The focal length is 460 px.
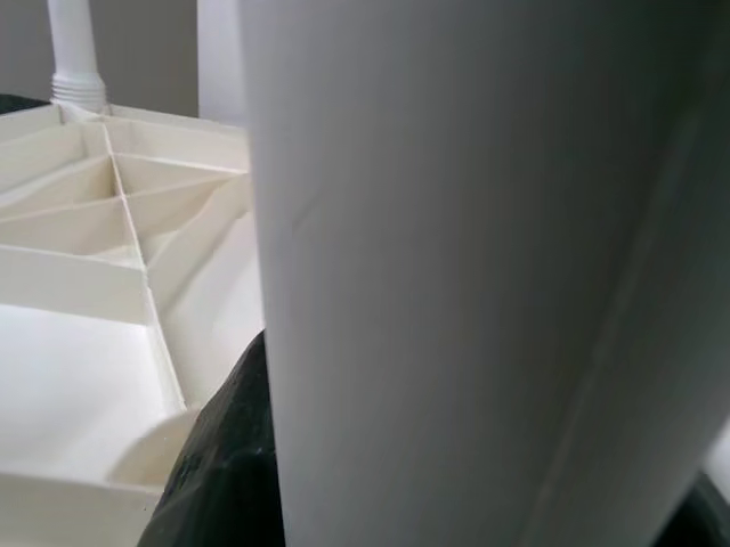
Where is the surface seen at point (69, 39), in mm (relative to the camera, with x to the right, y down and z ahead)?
(-267, -207, 412)

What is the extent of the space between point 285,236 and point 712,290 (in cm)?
4.7

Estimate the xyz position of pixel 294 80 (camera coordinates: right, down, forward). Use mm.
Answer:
(-7, -19, 45)

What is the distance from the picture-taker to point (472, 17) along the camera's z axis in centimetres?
3.9

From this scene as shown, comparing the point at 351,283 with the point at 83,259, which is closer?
the point at 351,283

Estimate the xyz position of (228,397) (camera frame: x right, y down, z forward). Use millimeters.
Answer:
(-21, 19, 69)

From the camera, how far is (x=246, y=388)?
0.07 metres

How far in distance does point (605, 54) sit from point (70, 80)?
0.51m

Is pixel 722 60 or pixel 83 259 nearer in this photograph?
pixel 722 60

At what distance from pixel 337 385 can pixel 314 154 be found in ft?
0.09

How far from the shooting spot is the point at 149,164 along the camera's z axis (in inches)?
13.36

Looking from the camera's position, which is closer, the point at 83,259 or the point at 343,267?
the point at 343,267

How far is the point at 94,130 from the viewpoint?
396 mm

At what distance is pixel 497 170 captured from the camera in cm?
4.3

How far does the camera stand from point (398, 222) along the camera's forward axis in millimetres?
47

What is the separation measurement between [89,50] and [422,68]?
0.50 metres

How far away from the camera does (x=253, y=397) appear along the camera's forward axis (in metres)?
0.07

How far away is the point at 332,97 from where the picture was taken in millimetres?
45

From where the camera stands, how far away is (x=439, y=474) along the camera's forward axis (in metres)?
0.06
